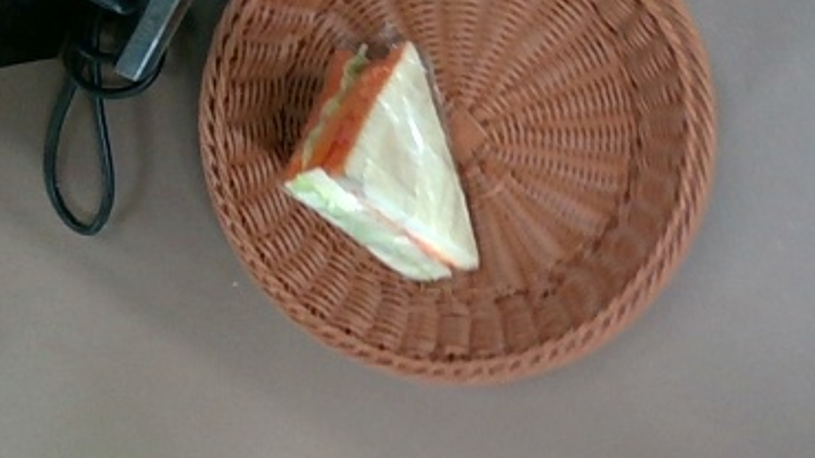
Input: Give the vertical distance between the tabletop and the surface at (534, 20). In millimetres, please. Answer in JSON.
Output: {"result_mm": 18}
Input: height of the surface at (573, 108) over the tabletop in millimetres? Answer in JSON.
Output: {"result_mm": 20}
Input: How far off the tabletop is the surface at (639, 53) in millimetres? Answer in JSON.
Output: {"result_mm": 28}
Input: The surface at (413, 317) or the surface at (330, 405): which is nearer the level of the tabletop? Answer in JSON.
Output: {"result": "surface at (330, 405)"}
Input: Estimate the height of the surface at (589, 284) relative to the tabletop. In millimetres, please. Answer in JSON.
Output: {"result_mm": 35}
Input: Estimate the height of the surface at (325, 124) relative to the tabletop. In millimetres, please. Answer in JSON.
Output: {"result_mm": 84}
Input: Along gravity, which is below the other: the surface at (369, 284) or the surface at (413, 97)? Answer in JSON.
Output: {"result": "surface at (369, 284)"}
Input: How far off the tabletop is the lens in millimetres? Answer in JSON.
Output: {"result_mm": 530}
